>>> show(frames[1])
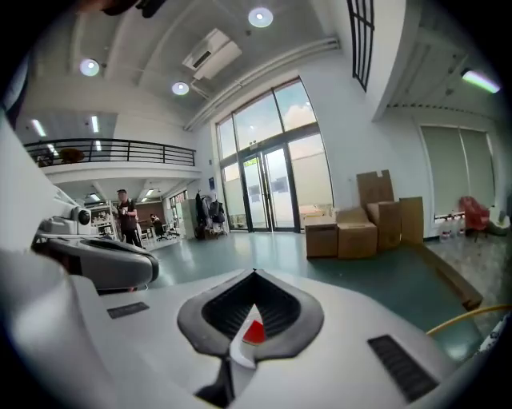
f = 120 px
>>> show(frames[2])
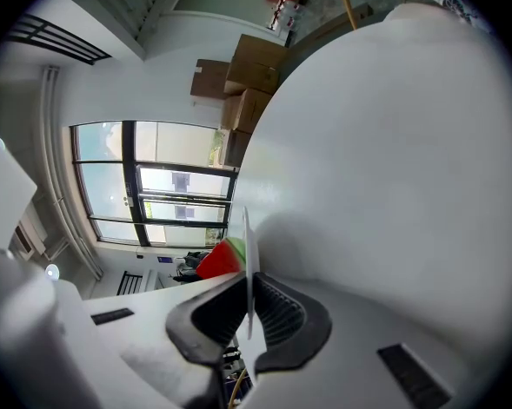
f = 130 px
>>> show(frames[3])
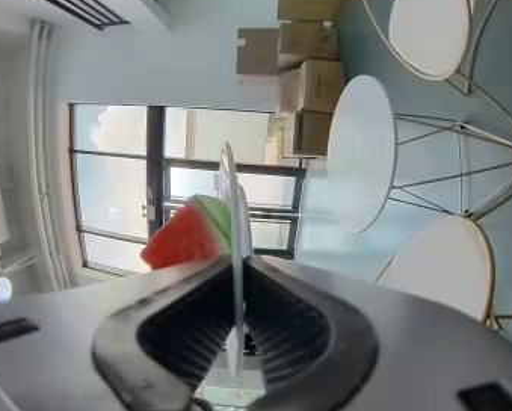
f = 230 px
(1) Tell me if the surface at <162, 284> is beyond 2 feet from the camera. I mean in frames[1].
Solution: Yes.
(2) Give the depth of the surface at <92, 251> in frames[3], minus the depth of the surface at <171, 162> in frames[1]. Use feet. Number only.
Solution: 2.5
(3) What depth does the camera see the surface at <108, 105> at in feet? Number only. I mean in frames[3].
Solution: 9.9
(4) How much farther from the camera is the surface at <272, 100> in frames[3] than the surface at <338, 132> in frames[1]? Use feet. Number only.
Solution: 3.4
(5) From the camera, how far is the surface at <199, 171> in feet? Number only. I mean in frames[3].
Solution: 12.0
